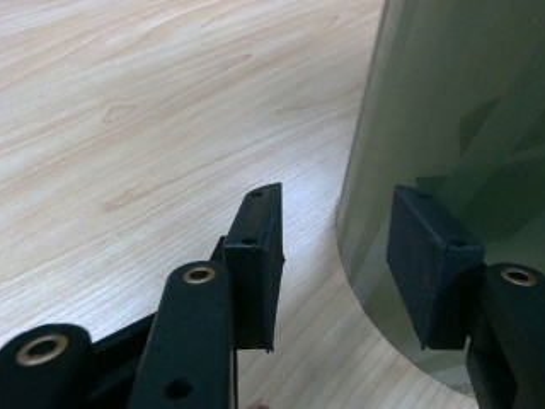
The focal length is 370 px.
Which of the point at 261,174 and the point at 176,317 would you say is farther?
the point at 261,174

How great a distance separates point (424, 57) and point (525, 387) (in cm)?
7.9

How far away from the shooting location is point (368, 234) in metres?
0.142

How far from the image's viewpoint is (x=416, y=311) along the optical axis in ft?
0.272

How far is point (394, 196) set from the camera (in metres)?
0.099

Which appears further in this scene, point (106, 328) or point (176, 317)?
point (106, 328)

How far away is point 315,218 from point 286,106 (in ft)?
0.285

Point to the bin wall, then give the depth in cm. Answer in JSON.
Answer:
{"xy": [522, 109], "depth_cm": 8.0}

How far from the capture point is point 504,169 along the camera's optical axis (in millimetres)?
90

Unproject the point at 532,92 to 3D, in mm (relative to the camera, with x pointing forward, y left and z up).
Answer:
(77, -57, 25)

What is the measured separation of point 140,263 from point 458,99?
0.149m

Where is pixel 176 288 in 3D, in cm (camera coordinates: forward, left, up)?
(7.0, 1.8, -1.6)

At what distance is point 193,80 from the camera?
0.250 metres

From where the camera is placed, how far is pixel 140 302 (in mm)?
167

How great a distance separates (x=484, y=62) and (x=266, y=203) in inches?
2.44

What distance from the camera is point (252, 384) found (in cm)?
15.1

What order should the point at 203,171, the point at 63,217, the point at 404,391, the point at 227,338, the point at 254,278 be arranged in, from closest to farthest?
1. the point at 227,338
2. the point at 254,278
3. the point at 404,391
4. the point at 63,217
5. the point at 203,171

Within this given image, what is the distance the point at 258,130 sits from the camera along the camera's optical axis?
22.9 cm
